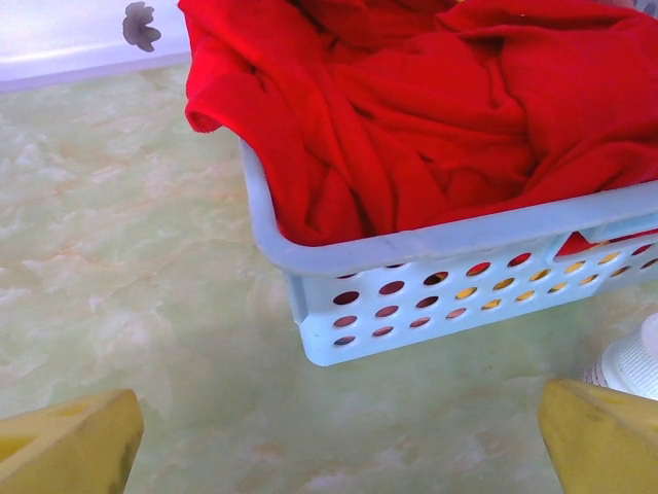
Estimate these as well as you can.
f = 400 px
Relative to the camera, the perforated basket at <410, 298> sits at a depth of 0.134 metres.
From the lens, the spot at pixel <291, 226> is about 0.117 metres away.
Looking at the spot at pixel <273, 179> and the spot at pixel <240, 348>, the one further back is the spot at pixel <240, 348>.
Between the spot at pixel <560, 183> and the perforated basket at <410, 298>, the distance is 0.058 metres.
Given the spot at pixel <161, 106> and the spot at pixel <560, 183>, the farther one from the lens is the spot at pixel <161, 106>.
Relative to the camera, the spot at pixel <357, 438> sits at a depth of 0.147 metres.
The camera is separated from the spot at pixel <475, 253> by 0.120 metres.
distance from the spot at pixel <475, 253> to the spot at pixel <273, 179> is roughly 0.064 metres
